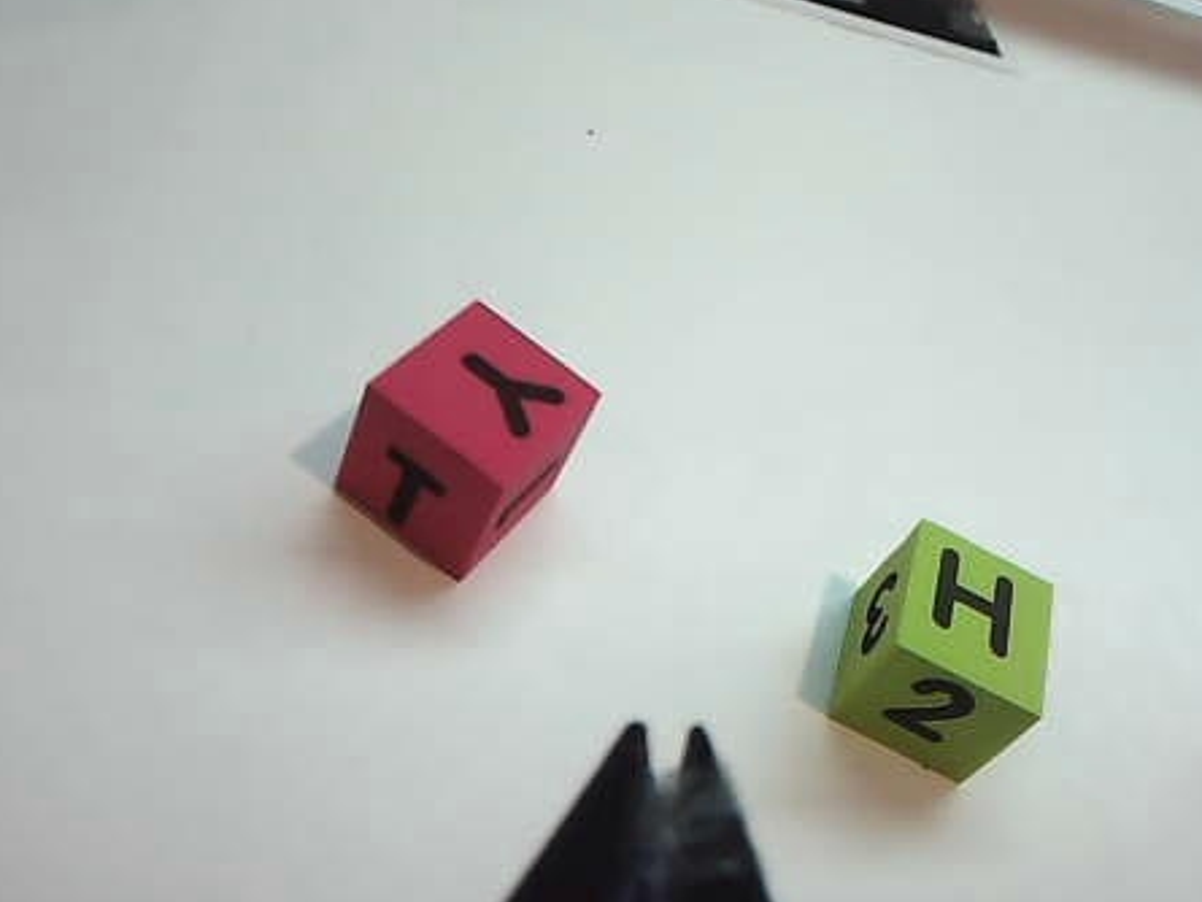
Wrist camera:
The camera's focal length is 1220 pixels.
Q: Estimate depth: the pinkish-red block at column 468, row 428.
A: 34.9 cm
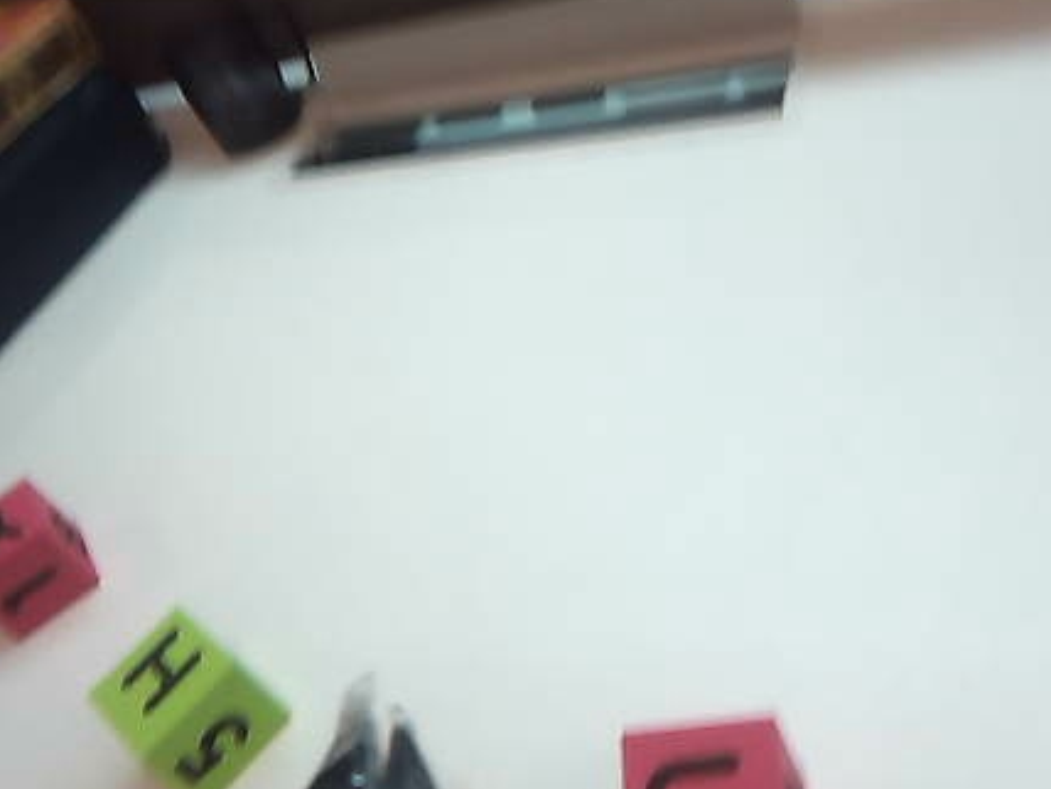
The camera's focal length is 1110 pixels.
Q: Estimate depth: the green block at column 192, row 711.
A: 44.4 cm
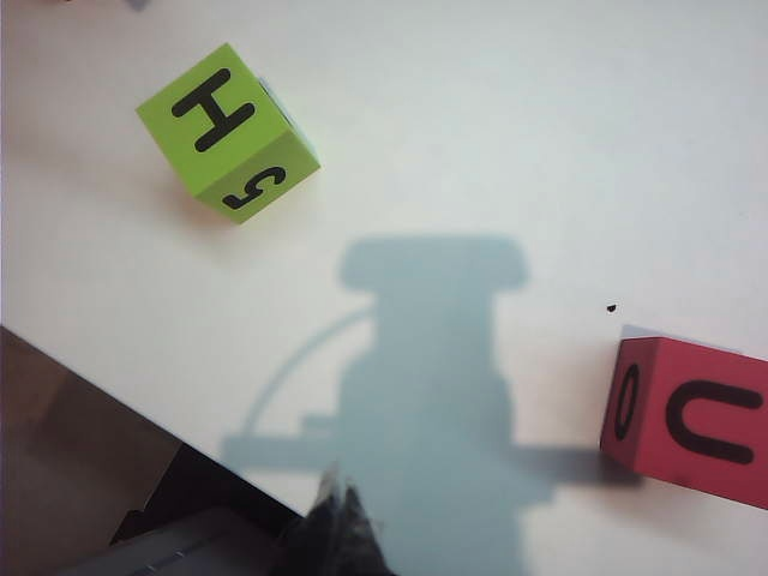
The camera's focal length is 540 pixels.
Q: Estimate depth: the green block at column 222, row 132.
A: 23.3 cm
